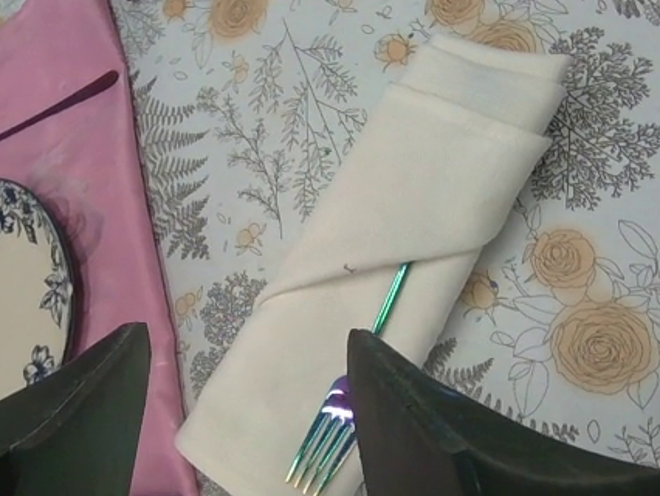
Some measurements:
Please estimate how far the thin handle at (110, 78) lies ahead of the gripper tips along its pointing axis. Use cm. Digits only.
30.6
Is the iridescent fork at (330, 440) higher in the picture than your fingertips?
no
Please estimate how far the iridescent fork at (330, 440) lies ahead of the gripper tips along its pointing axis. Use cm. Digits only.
4.2
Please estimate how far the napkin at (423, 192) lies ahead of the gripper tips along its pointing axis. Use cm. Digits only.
12.1
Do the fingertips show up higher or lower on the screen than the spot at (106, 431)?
higher
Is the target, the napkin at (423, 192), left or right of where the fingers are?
right
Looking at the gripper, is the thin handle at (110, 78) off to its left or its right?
left
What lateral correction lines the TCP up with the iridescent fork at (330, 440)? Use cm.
3.9 to the right
